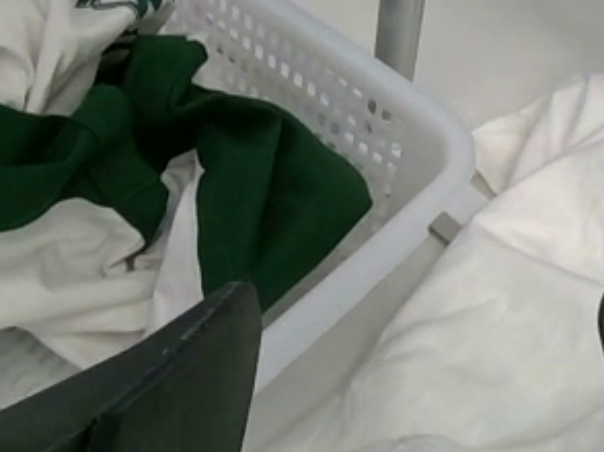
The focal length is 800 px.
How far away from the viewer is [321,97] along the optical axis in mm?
433

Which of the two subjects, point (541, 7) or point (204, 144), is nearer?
point (204, 144)

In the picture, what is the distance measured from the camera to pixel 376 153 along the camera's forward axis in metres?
0.42

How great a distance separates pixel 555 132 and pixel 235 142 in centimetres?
20.7

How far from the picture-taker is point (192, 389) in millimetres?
113

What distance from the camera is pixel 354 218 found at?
380 mm

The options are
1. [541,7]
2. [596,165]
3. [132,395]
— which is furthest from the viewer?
[541,7]

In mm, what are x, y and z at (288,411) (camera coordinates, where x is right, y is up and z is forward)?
(-5, -92, 405)

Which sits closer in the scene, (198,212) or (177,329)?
(177,329)

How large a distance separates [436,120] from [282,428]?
0.17m

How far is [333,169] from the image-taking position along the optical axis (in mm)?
391

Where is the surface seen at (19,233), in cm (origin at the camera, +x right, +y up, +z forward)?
(-12.2, -0.3, 37.7)

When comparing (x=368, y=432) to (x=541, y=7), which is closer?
(x=368, y=432)

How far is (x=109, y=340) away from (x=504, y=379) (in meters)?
0.19

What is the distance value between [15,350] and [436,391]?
21.2 cm

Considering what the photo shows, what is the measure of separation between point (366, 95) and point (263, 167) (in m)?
0.07

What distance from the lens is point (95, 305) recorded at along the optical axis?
1.236ft

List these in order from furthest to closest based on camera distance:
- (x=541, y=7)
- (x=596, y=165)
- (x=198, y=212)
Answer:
(x=541, y=7), (x=596, y=165), (x=198, y=212)

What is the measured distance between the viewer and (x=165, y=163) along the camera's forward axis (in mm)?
411

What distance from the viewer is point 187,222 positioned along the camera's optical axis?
0.37 m

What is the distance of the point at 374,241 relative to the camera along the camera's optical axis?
1.110 ft

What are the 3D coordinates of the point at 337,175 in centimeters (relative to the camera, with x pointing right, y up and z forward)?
(1.8, 2.4, 38.9)

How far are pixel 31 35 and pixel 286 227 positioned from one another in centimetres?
13.8
